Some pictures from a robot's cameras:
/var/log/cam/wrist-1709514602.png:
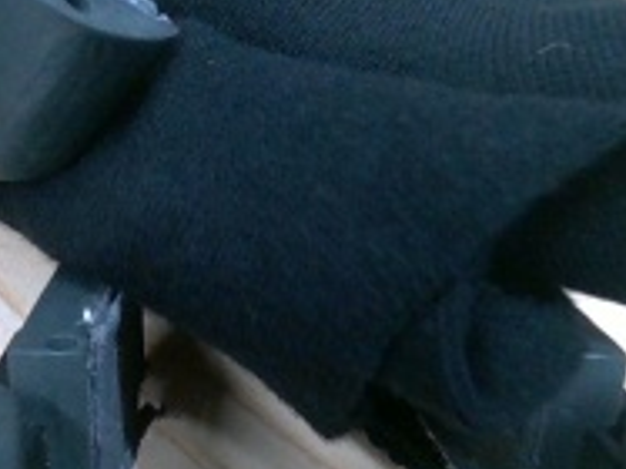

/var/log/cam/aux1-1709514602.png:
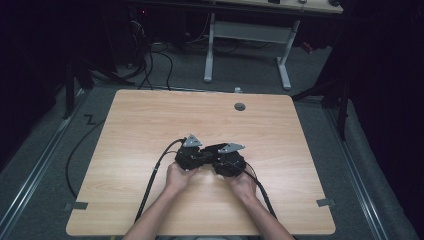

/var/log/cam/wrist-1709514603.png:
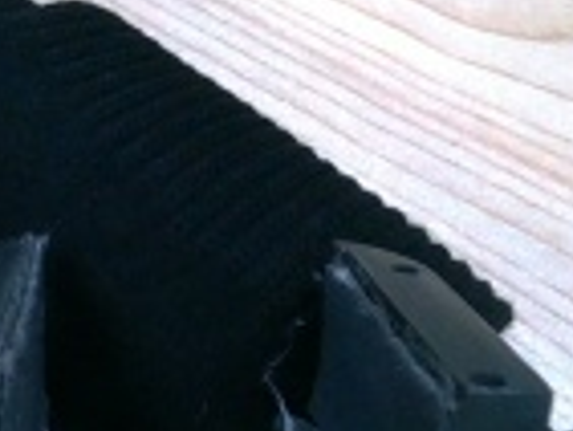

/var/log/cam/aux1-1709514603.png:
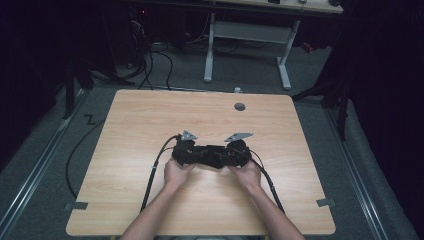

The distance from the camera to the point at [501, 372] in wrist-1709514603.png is 78 millimeters.
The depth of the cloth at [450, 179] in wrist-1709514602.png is 63 millimeters.
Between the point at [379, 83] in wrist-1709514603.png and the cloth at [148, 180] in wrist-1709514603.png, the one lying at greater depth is the point at [379, 83] in wrist-1709514603.png.
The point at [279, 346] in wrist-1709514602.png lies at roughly 76 millimeters from the camera.
